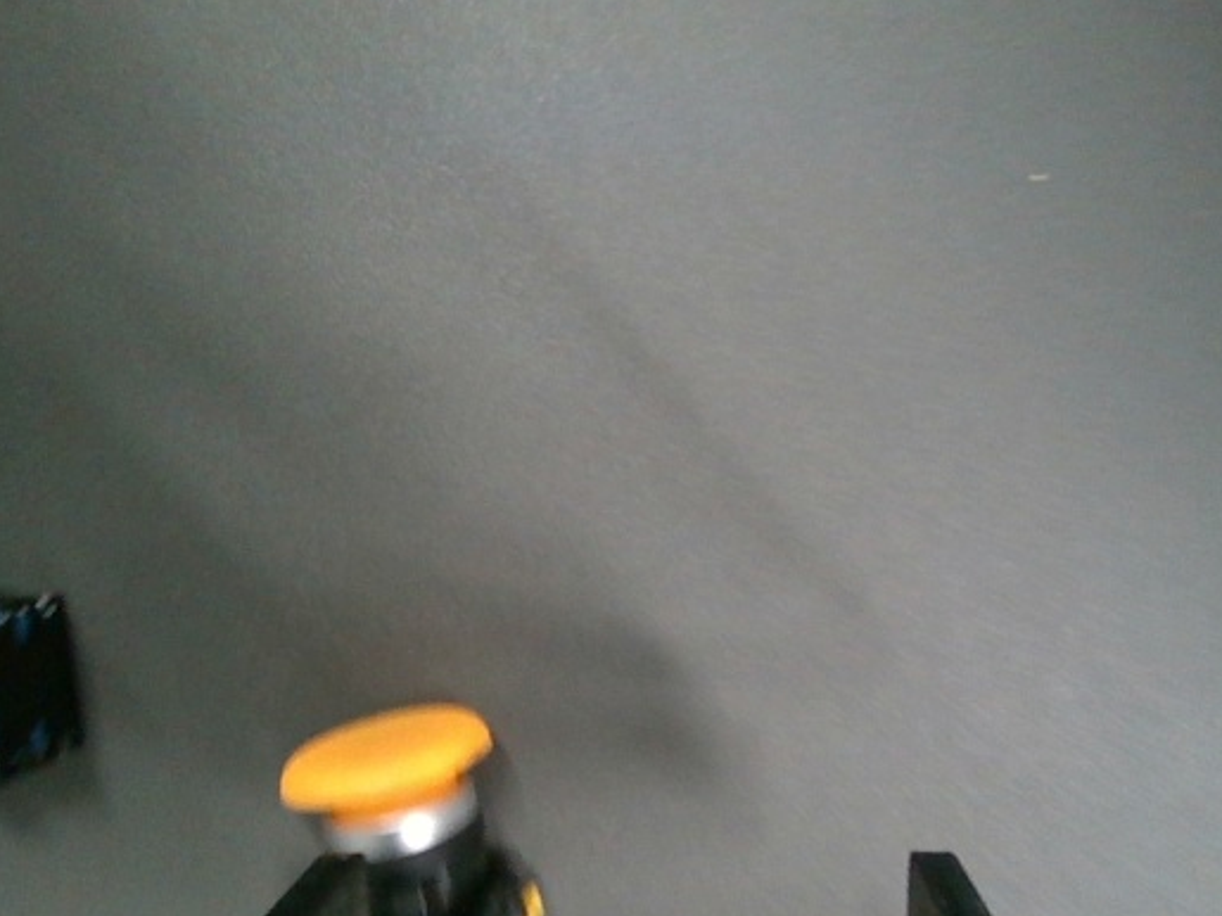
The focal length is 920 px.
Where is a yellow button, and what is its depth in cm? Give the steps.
Position in the image: (380, 765)
Endpoints: (282, 790), (489, 738)
Apparent span = √((489 − 282)² + (790 − 738)²) = 213 px
True span ≈ 3.8 cm
Depth = focal length × true span ÷ apparent span = 920 × 3.8 ÷ 213 = 16.4 cm
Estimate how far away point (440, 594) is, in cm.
19.4
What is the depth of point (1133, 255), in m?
0.206
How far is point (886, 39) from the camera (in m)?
0.198
